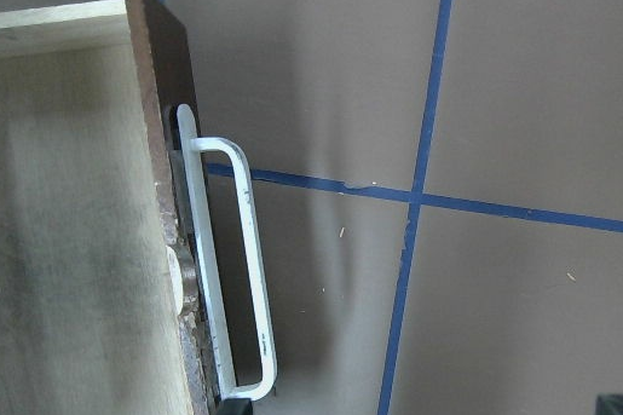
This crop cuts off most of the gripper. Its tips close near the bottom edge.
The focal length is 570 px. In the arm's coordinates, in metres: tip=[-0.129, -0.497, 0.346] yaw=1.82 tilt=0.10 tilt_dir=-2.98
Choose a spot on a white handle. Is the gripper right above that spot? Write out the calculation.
White handle: at (194, 145)
Where the gripper would land: (401, 274)
Offset right in the picture ≈ -0.124 m
Offset up in the picture ≈ 0.096 m
Picture right, in the arm's axes = (cos(yaw), sin(yaw)) = (cos(1.82), sin(1.82)) = (-0.247, 0.969)
Picture up, in the arm's axes = (-sin(yaw), cos(yaw)) = (-0.969, -0.247)
Move = offset right × picture right + offset up × picture up = -0.124 × (-0.247, 0.969) + 0.096 × (-0.969, -0.247) = (-0.062, -0.144) m
New position = tip + move = (-0.129, -0.497) + (-0.062, -0.144) = (-0.191, -0.641) m
Distance to move = √((-0.062)² + (-0.144)²) = 0.157 m
Lined up (within 0.02 m)? 0.157 ≥ 0.02, so no
